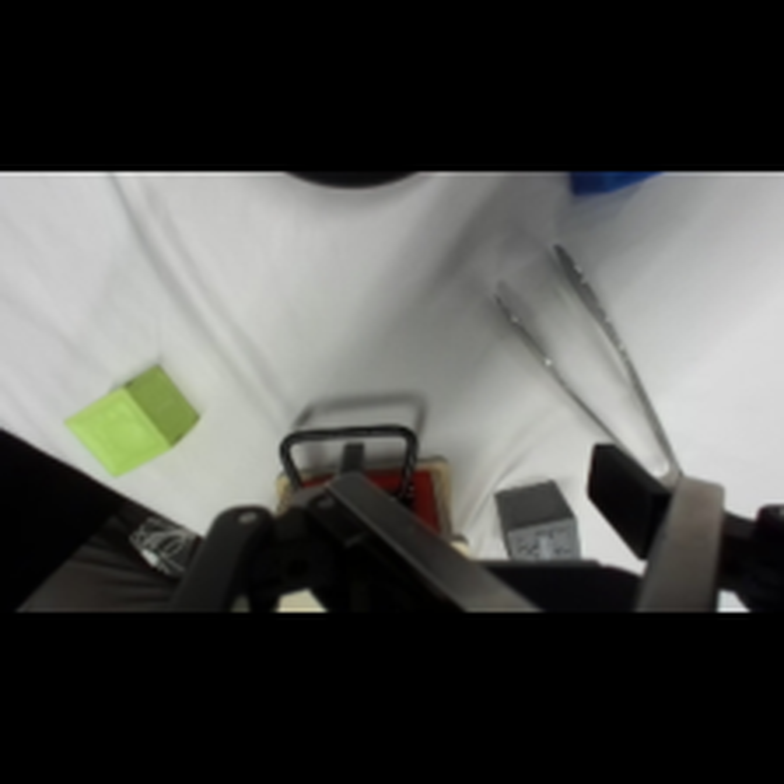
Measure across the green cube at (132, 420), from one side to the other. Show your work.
True span ~ 5.3 cm
Edges: (116, 394), (155, 456)
Apparent span = sqrt((155 - 116)**2 + (456 - 394)**2) = 73 px
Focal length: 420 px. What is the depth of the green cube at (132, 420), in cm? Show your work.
Depth = focal length * true span / apparent span = 420 * 5.3 / 73 = 30.5 cm
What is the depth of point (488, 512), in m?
0.401
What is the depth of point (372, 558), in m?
0.092
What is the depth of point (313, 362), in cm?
34.5
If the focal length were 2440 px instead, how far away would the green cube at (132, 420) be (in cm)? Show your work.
Depth = focal length * true span / apparent span = 2440 * 5.3 / 73 = 177.2 cm
